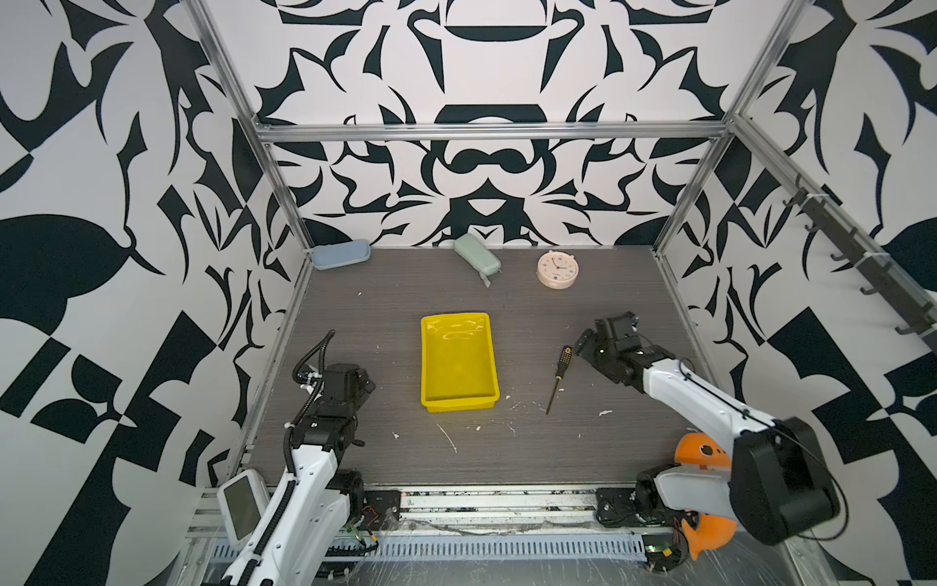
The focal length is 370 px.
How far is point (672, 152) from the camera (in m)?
1.026
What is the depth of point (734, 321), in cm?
94.2
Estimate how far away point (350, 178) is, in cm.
107.8
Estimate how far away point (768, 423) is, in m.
0.456
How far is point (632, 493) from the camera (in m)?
0.765
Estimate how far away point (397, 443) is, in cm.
84.7
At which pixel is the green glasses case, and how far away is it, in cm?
(486, 265), 115.4 cm
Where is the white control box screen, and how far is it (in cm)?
(233, 495), 73.6 cm
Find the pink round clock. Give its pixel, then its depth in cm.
(556, 270), 114.3 cm
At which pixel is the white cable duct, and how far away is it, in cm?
(344, 547), 74.1 cm
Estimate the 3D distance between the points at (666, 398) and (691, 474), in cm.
13.9
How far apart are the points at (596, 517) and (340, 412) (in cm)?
54.7
